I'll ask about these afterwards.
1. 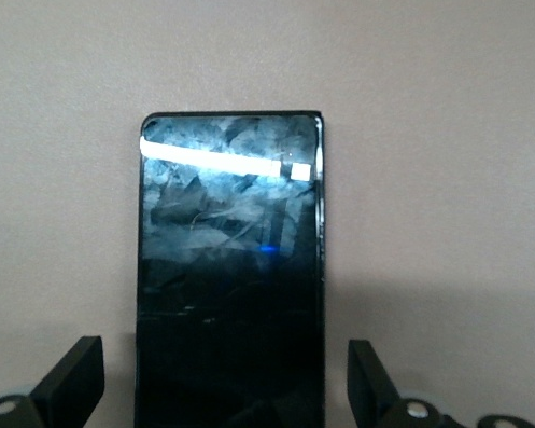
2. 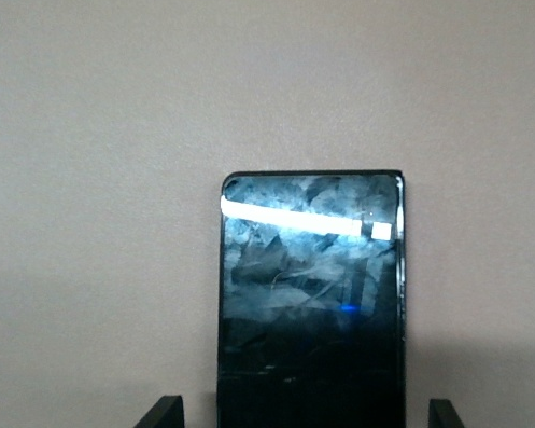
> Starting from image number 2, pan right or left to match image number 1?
Right.
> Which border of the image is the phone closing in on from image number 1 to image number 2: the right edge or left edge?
Right edge.
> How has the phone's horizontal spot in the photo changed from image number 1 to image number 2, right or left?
Right.
